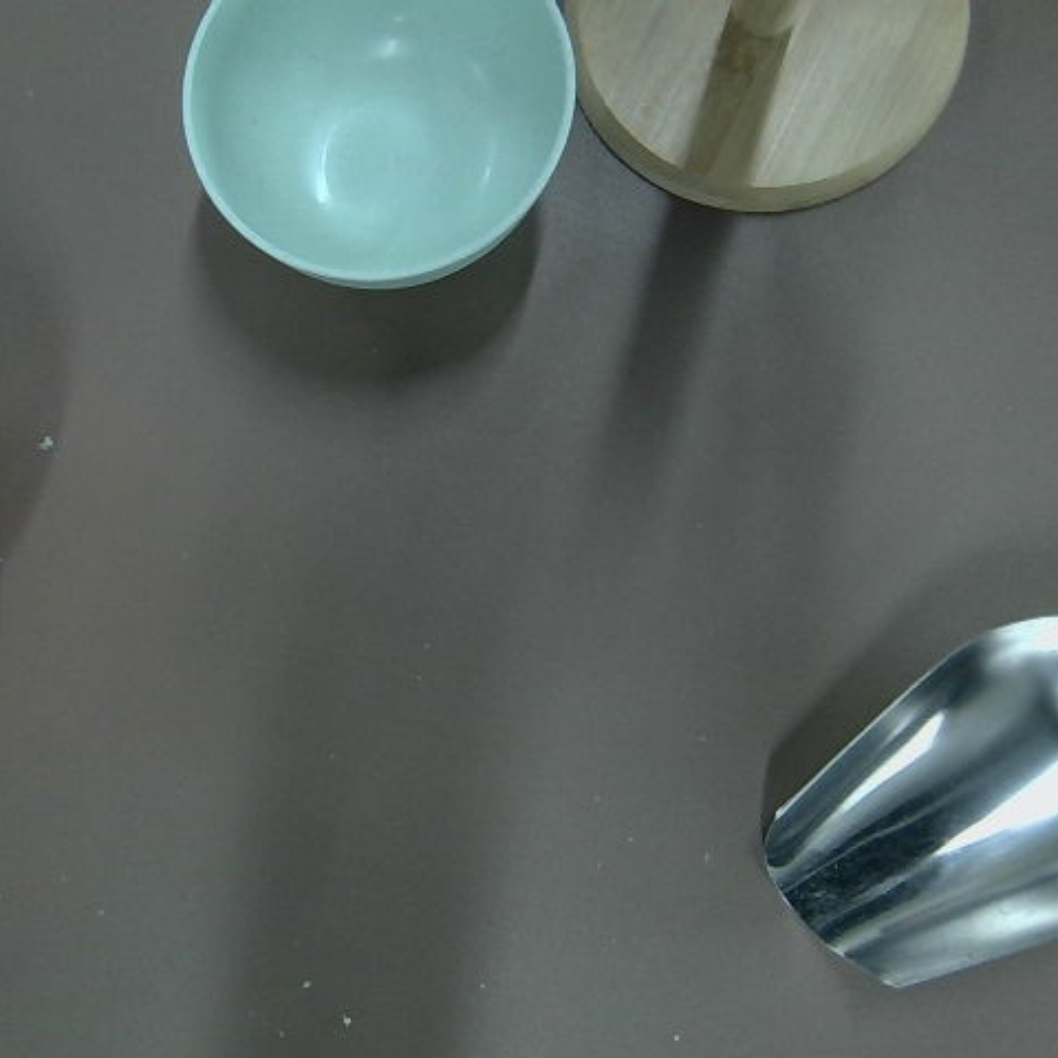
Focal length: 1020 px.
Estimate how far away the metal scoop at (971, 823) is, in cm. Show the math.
True size: about 9.8 cm
Edges: (923, 677), (1014, 951)
Size in the image = sqrt((1014 - 923)^2 + (951 - 677)^2) = 289 px
Depth = focal length * true size / size in the image = 1020 * 9.8 / 289 = 34.6 cm
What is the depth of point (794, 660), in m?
0.371
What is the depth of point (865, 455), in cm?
37.5
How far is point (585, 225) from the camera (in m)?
0.394
